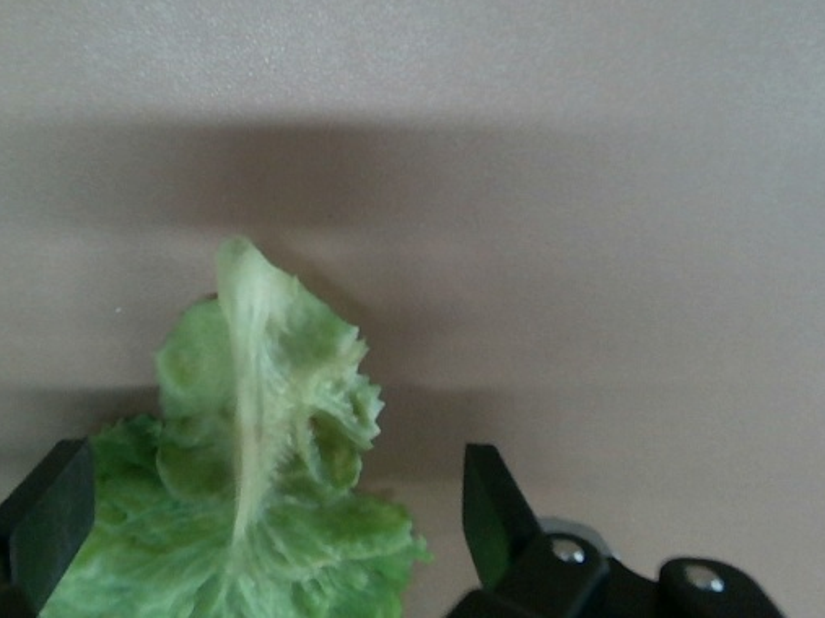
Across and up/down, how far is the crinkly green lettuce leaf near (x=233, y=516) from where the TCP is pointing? Left: 1.5 cm and down: 2.2 cm
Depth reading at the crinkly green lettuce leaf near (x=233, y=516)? 17.6 cm
